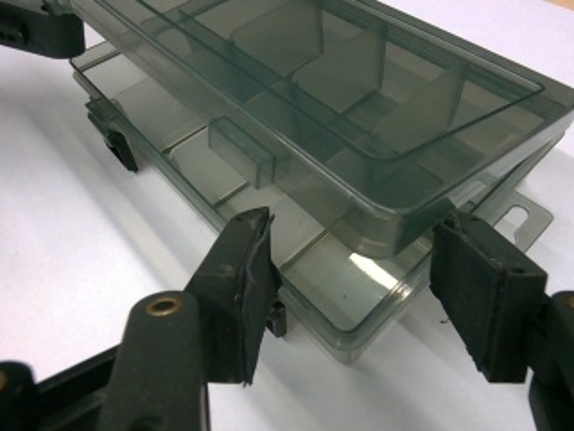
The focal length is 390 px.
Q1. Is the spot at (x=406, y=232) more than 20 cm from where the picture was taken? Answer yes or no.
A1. no

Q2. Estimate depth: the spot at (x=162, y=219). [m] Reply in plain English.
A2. Looking through the camera, the spot at (x=162, y=219) is about 0.191 m away.

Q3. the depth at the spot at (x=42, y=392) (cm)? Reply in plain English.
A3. Along the camera's viewing axis, the spot at (x=42, y=392) is 6.1 cm out.

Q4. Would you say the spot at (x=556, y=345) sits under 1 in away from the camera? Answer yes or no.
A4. no

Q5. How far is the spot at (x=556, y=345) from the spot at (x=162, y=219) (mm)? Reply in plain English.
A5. As the crow flies, the spot at (x=556, y=345) to the spot at (x=162, y=219) is 168 mm.

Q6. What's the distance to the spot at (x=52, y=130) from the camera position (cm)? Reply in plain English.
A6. The z-distance from the camera to the spot at (x=52, y=130) is 23.8 cm.

